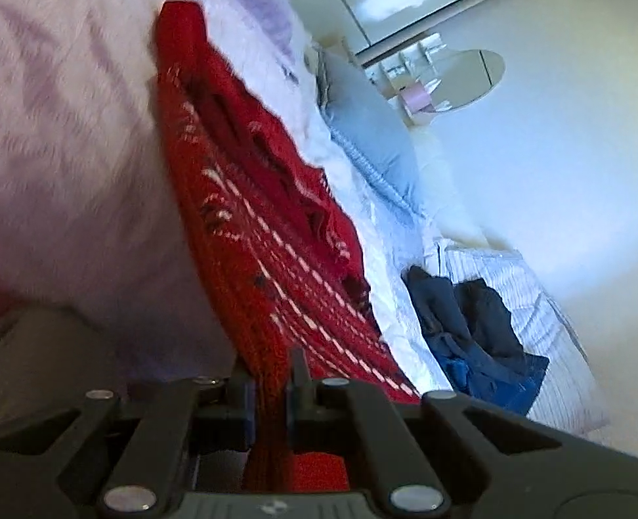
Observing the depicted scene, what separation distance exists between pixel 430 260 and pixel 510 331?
29.7cm

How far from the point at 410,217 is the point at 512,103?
1178mm

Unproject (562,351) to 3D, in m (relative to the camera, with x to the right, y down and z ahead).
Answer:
(0.749, 0.283, 1.361)

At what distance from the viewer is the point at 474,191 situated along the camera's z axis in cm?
203.0

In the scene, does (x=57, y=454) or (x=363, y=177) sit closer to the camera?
(x=57, y=454)

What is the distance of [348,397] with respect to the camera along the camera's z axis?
0.334 feet

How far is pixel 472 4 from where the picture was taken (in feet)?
7.995

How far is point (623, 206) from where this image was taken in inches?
65.31

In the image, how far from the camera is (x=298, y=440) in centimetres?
10.0

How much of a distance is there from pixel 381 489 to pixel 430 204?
1815 mm

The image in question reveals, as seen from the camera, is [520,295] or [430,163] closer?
[520,295]

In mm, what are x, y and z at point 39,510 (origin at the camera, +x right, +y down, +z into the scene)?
(-36, 34, 52)

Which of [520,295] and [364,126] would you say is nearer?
[364,126]

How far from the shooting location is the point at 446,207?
183.4cm

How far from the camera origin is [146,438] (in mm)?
76

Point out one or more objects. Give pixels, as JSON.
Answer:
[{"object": "red knit sweater", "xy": [276, 253]}]

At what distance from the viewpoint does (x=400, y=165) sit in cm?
129.6

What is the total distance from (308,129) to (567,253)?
1.237 m
